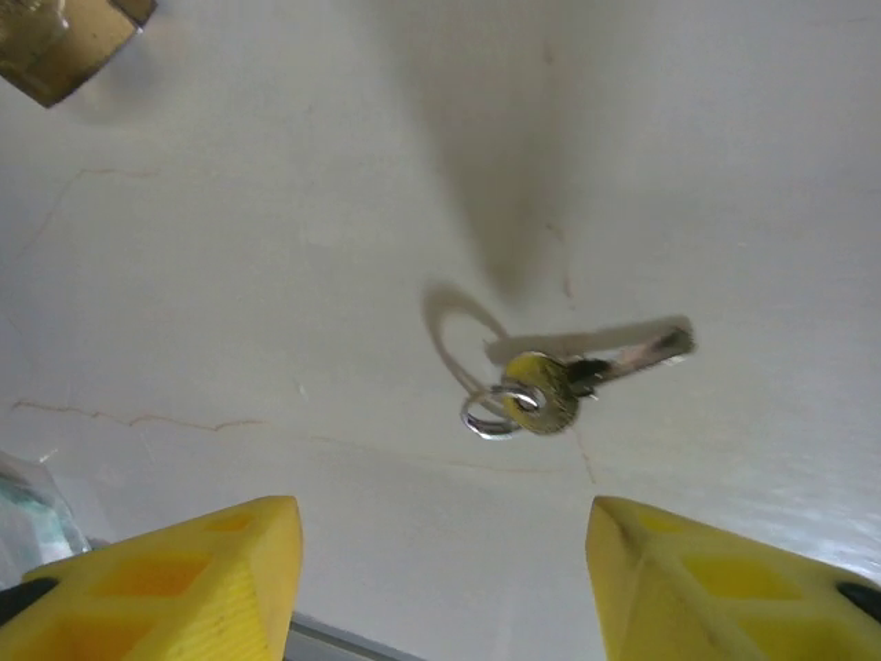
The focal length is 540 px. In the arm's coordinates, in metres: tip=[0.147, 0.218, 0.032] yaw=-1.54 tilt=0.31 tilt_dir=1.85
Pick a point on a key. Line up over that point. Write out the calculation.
Key: at (551, 393)
Where the gripper would land: (478, 438)
Offset right in the image ≈ 0.014 m
Offset up in the image ≈ 0.019 m
Image right, in the arm's axes = (cos(yaw), sin(yaw)) = (cos(-1.54), sin(-1.54)) = (0.031, -1.000)
Image up, in the arm's axes = (-sin(yaw), cos(yaw)) = (1.000, 0.031)
Move = offset right · image right + offset up · image up = 0.014 · (0.031, -1.000) + 0.019 · (1.000, 0.031) = (0.019, -0.013) m
Target = tip + move = (0.147, 0.218) + (0.019, -0.013) = (0.166, 0.205) m
Length of the move = √(0.019² + (-0.013)²) = 0.023 m
Already lined up (within 0.02 m)? 0.023 ≥ 0.02, so no
